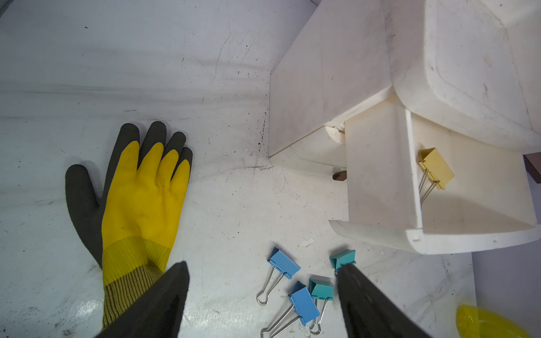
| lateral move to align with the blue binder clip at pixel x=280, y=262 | Right 23 mm |
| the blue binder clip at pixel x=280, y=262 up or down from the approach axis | Down |
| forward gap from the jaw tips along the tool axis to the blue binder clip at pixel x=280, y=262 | 150 mm |
